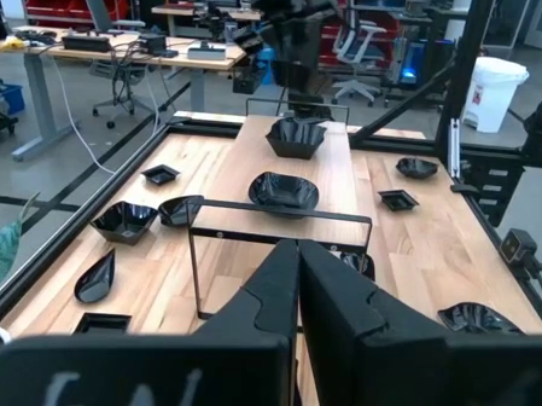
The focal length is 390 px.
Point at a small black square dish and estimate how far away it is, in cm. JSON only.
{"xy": [124, 220], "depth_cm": 66.4}
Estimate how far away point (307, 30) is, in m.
0.610
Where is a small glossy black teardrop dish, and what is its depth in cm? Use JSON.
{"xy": [95, 280], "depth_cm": 55.1}
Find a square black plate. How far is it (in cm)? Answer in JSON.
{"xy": [98, 323], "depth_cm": 48.4}
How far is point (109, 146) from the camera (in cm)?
288.3
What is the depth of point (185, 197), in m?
0.752
